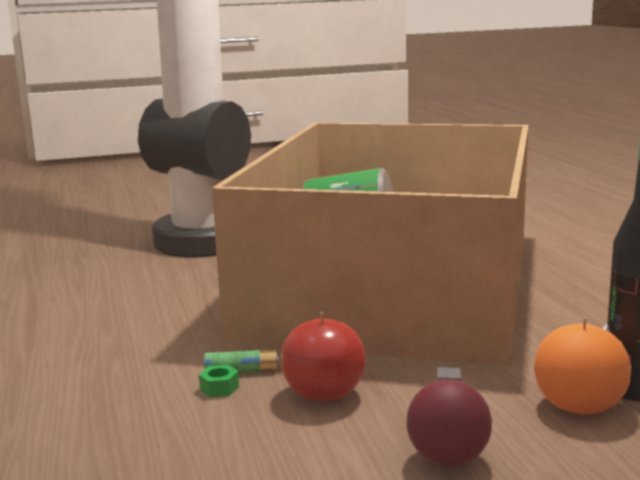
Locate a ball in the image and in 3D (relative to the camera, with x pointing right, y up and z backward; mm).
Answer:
[449,422], at (97, -136, -642)

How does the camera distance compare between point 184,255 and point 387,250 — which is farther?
point 184,255

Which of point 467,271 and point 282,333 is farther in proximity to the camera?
point 282,333

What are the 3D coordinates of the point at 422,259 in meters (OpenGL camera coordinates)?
(0.099, -0.019, -0.833)

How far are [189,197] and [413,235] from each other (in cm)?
46.9

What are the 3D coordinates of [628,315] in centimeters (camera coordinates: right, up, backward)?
(26.9, -6.6, -74.9)

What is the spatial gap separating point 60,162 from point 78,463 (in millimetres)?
1284

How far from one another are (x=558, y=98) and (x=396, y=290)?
189.5 centimetres

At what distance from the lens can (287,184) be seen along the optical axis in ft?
3.60

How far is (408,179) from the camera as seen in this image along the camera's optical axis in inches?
47.97

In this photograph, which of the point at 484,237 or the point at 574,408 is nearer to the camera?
the point at 574,408

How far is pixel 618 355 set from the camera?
71.9 centimetres

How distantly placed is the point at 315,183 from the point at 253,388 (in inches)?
14.81

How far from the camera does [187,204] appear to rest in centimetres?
121.0

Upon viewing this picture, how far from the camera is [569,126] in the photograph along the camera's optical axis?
2.11 metres

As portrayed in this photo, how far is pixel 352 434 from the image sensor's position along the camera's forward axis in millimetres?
726

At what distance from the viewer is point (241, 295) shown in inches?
35.21

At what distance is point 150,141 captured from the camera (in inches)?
46.99
